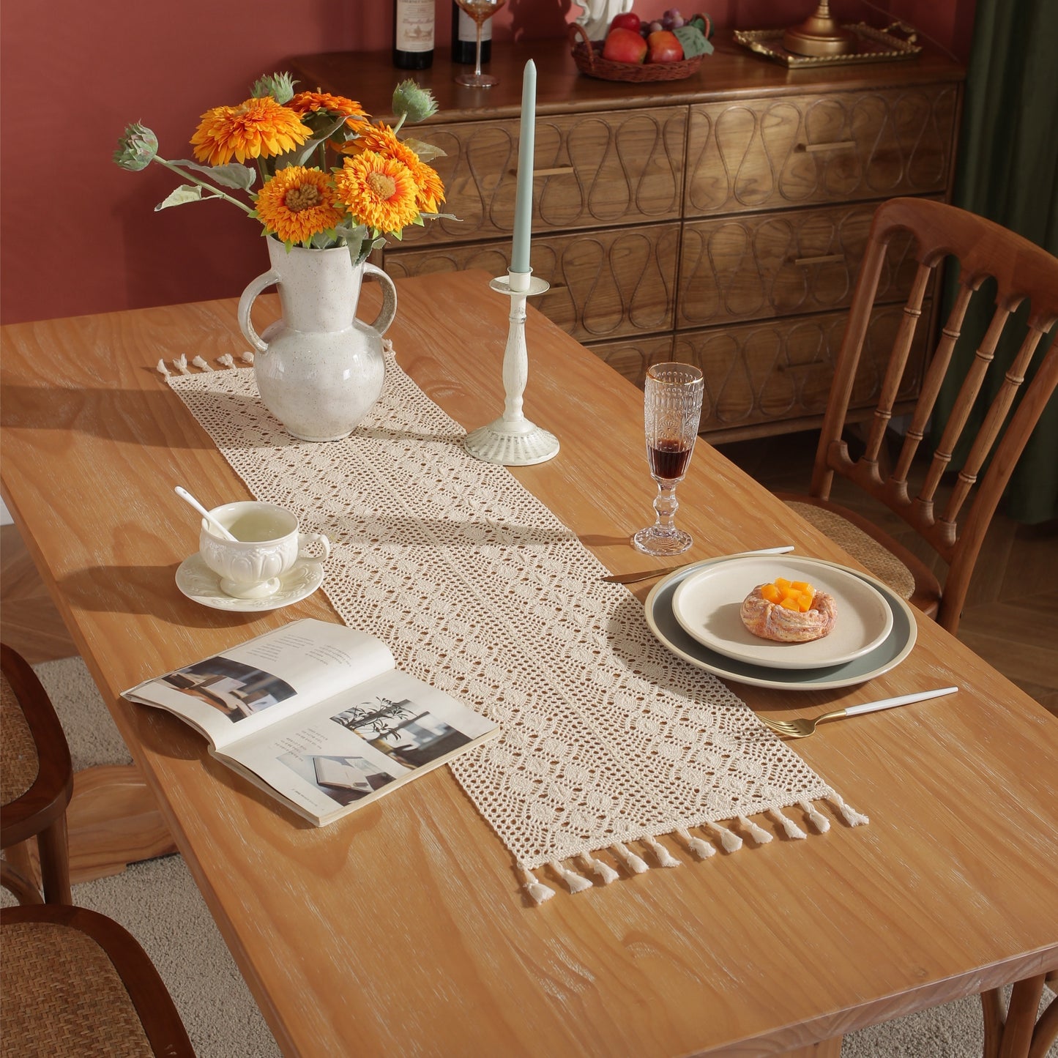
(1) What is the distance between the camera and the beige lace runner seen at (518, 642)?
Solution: 213.4 centimeters
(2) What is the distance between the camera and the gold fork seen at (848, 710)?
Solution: 203.4 centimeters
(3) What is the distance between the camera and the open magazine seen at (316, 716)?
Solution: 200.1 centimeters
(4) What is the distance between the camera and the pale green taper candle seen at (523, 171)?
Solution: 238.4 centimeters
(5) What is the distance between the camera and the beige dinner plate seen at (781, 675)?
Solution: 208.1 centimeters
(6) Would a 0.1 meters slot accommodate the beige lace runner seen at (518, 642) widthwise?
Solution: Nope
